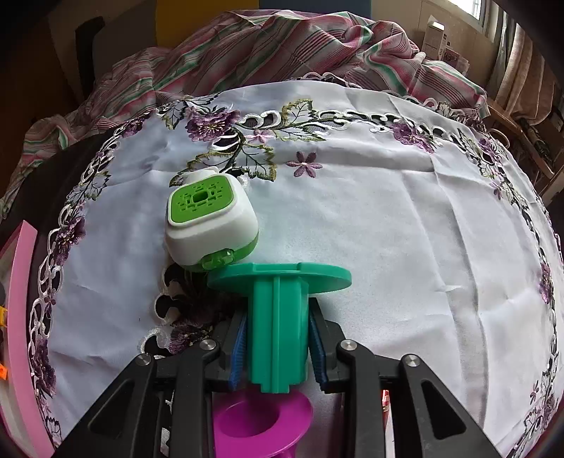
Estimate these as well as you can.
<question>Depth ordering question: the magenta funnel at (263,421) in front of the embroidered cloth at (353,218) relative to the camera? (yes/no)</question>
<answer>Yes.</answer>
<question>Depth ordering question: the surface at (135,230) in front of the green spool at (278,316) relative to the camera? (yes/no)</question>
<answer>No.</answer>
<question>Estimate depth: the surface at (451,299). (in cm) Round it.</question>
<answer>The camera is 12 cm from the surface at (451,299).</answer>
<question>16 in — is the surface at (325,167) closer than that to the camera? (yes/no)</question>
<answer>Yes.</answer>
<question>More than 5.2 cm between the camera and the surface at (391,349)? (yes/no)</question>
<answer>Yes.</answer>
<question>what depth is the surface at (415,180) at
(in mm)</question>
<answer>166 mm from the camera.</answer>
